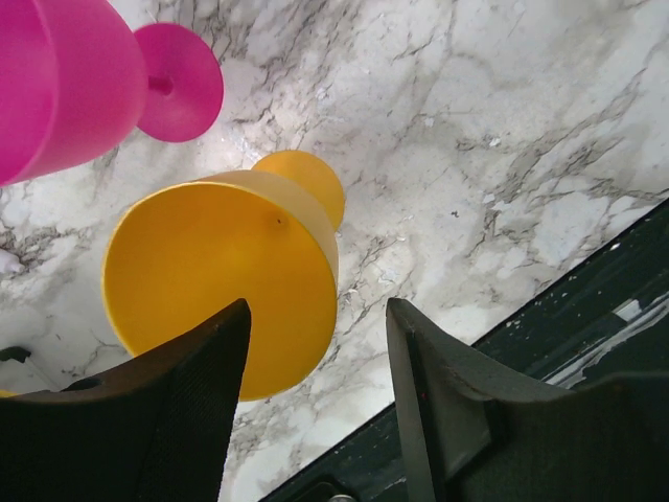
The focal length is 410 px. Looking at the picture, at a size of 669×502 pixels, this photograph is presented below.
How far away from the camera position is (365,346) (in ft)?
1.088

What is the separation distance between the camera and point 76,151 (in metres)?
0.149

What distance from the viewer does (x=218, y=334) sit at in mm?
109

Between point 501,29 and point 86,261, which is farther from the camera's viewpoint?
point 86,261

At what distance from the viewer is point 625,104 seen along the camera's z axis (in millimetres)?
259

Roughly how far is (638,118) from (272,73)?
0.782 feet

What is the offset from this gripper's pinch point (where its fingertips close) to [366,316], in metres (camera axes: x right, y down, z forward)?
(0.029, 0.028, 0.173)

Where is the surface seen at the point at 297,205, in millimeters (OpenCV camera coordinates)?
(-14, -18, 142)

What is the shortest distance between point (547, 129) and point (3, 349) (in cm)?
46.6

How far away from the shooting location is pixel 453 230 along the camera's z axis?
0.966 ft

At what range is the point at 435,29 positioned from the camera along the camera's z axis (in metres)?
0.252

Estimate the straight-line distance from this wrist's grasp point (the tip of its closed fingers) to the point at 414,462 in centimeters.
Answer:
6.2

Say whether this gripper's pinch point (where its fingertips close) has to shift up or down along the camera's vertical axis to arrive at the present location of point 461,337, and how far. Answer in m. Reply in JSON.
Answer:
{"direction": "down", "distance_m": 0.045}

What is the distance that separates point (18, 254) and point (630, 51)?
459 millimetres

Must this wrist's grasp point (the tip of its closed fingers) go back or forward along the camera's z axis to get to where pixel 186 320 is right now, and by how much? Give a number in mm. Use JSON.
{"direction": "forward", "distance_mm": 23}

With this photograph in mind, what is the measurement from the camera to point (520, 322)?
12.43 inches

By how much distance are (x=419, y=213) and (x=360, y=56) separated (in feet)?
0.364

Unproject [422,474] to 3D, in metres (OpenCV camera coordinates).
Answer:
(0.020, 0.051, 0.095)

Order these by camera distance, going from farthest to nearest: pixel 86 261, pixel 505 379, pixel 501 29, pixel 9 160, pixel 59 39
1. pixel 86 261
2. pixel 501 29
3. pixel 9 160
4. pixel 59 39
5. pixel 505 379

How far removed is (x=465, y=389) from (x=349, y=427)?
320 millimetres

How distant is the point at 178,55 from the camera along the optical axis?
26.4 cm

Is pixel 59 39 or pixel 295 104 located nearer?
pixel 59 39

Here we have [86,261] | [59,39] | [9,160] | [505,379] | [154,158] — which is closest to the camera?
[505,379]

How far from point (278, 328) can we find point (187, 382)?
0.092 m

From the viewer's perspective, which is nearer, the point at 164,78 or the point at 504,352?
the point at 164,78

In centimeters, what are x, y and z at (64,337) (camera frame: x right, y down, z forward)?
(-23.6, 6.9, 34.9)

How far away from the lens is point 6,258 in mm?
314
